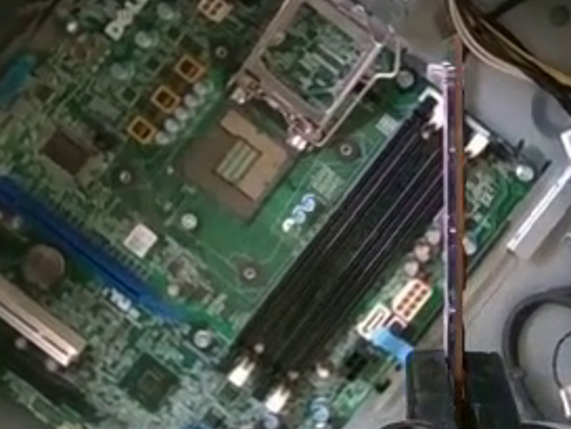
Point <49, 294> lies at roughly 41.8 centimetres from the camera.
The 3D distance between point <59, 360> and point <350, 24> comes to 20.6 centimetres.
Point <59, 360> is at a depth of 40.9 centimetres.
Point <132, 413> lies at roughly 42.2 centimetres from the camera.
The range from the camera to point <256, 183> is 39.8 centimetres.
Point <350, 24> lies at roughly 36.1 centimetres from the camera.
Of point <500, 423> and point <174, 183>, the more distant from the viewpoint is point <174, 183>.
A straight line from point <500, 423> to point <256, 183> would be 27.8 centimetres long.
